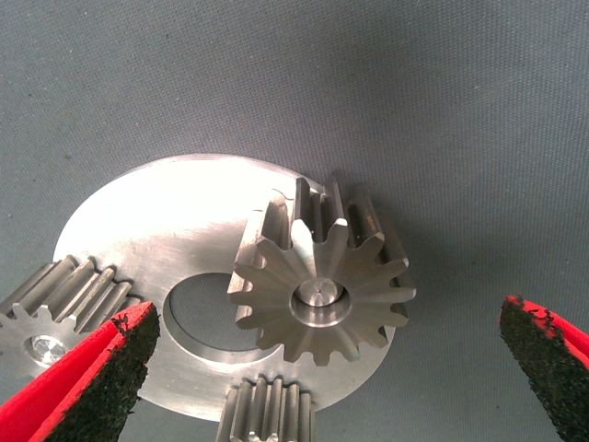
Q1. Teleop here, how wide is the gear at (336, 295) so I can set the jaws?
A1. Approx. 4.7 centimeters

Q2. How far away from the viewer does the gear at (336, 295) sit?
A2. Approx. 10.2 centimeters

